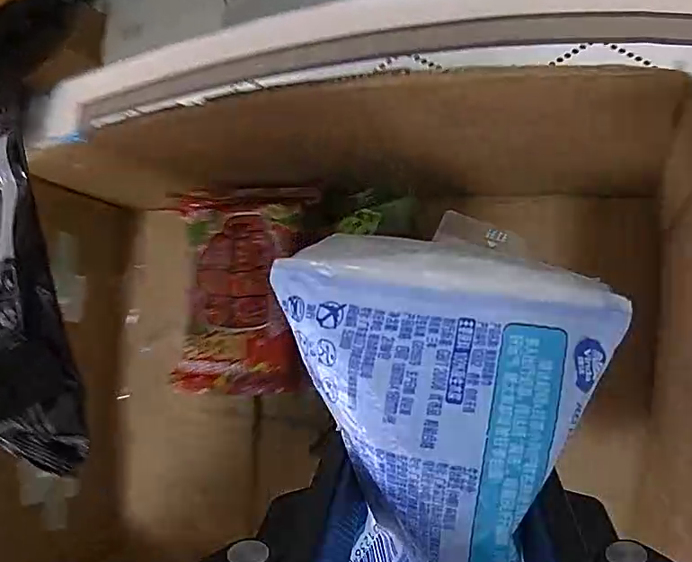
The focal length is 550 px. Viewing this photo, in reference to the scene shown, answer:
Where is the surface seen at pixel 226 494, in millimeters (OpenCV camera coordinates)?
(-73, 122, 302)

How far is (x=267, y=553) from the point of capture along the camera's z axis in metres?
0.078

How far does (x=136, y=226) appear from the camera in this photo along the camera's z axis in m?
0.352

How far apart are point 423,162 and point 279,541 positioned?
174 millimetres

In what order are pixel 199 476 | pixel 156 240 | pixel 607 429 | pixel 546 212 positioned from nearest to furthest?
pixel 607 429
pixel 546 212
pixel 199 476
pixel 156 240

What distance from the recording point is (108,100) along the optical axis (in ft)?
1.310

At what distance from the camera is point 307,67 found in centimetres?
31.8

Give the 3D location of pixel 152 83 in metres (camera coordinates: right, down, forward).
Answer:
(-0.148, -0.146, 0.377)

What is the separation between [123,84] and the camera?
393 mm

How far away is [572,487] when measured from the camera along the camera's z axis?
0.732 ft

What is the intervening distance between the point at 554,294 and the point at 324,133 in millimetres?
142

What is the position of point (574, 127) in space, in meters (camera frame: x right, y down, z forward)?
(0.077, -0.054, 0.173)

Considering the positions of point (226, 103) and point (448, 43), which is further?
point (448, 43)

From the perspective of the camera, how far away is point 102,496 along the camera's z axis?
33.1 centimetres

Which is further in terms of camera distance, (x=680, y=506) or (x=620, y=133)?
(x=620, y=133)

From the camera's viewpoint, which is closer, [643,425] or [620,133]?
[620,133]

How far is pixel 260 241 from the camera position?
0.906 ft

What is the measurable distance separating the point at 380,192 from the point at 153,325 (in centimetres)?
18.5

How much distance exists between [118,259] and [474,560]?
0.321 metres

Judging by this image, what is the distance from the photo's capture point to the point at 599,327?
0.290 ft

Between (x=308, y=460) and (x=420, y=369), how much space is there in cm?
20.6

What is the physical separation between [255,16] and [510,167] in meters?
0.636

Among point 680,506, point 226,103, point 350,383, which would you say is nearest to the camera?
point 350,383
